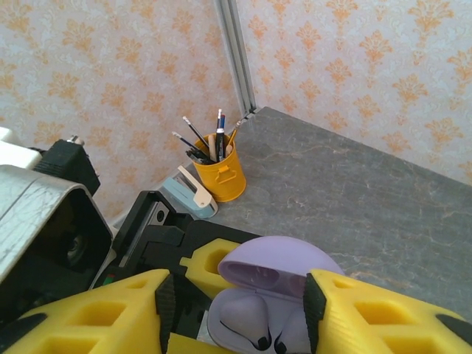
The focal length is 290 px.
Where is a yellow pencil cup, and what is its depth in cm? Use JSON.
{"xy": [223, 178], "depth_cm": 56.8}
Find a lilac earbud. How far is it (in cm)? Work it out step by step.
Position in the image: (245, 315)
Edges: (225, 326), (267, 321)
Span in pixels = √((267 - 225)² + (326 - 321)²) = 42 px
Actual span ≈ 1.5 cm
Distance = focal length × actual span / span in pixels = 290 × 1.5 / 42 = 10.4 cm
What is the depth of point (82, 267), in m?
0.095
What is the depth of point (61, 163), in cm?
8.8
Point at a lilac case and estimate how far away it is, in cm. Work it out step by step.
Position in the image: (269, 267)
Edges: (224, 258), (290, 314)
Span in pixels = √((290 - 224)² + (314 - 258)²) = 87 px
Actual span ≈ 3.0 cm
Distance = focal length × actual span / span in pixels = 290 × 3.0 / 87 = 10.0 cm
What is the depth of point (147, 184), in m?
0.758
